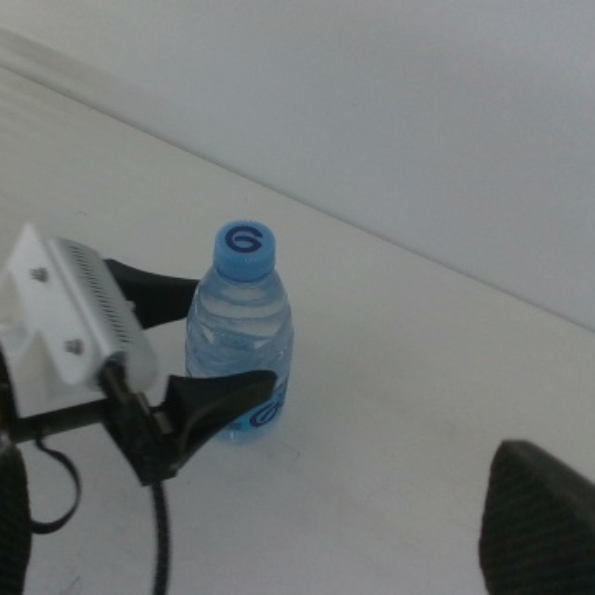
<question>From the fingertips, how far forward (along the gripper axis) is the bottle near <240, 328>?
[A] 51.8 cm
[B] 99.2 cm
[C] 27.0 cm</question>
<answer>[C]</answer>
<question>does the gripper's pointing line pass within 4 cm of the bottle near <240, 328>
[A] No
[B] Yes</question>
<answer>[A]</answer>
